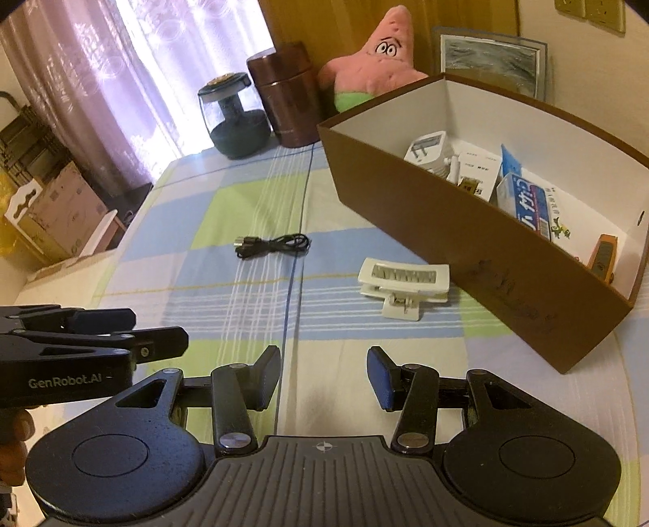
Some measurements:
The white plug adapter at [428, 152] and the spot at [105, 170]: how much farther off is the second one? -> 121.6 cm
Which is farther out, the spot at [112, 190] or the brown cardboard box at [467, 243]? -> The spot at [112, 190]
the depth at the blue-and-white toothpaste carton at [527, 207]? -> 24.6 cm
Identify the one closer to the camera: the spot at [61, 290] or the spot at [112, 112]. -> The spot at [61, 290]
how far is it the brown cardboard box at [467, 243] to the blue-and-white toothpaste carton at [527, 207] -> 9.8 cm
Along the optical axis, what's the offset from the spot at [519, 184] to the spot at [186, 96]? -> 98.9 cm
